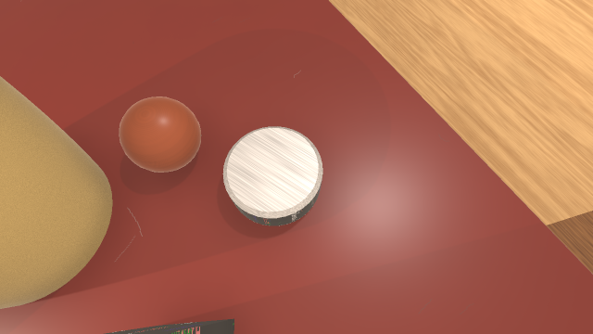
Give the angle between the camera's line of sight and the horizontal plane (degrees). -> 66
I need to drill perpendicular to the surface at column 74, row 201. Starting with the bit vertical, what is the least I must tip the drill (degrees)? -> 85
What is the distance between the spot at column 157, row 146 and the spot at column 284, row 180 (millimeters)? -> 105
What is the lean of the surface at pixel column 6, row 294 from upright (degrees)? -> 6
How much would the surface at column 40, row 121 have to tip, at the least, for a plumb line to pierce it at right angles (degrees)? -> 86
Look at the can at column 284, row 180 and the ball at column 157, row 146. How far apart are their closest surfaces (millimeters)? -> 29
